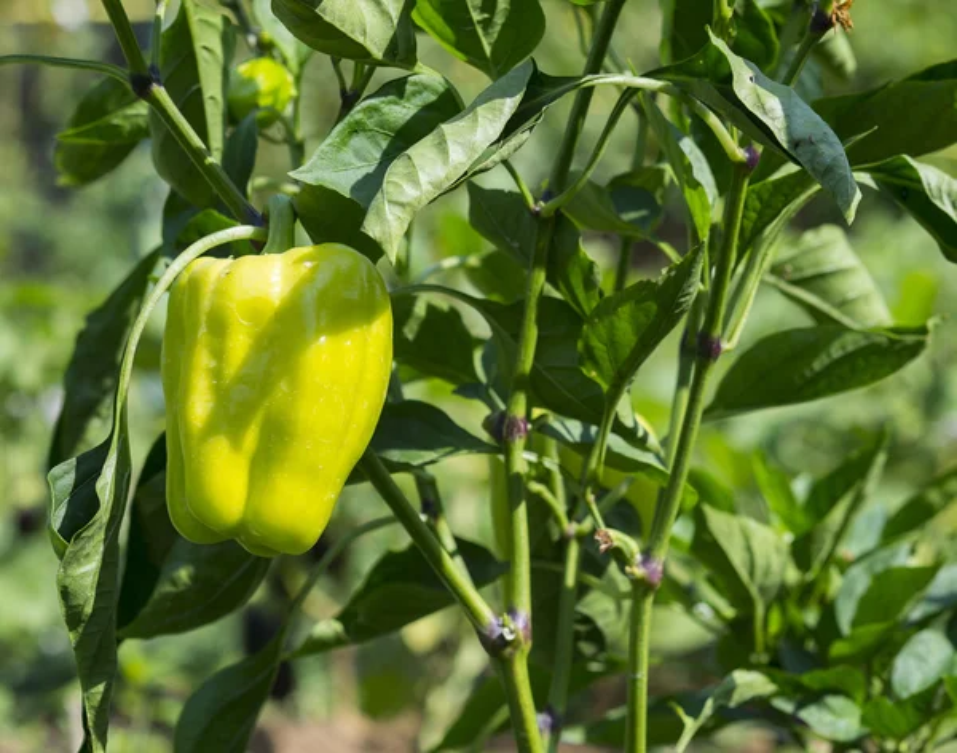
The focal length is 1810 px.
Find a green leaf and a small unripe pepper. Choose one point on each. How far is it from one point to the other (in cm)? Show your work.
Green leaf: at (814, 366), depth ≈ 62.6 cm
Small unripe pepper: at (271, 391), depth ≈ 53.2 cm
Difference across the image ≈ 17.7 cm
Depth difference = 62.6 - 53.2 = 9.4 cm
Distance = √(difference across the image² + depth difference²) = √(17.7² + 9.4²) = 20.0 cm
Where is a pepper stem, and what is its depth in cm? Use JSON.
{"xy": [281, 225], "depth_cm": 53.5}
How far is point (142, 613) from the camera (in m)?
0.616
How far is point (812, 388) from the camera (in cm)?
63.0
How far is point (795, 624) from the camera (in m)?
0.719
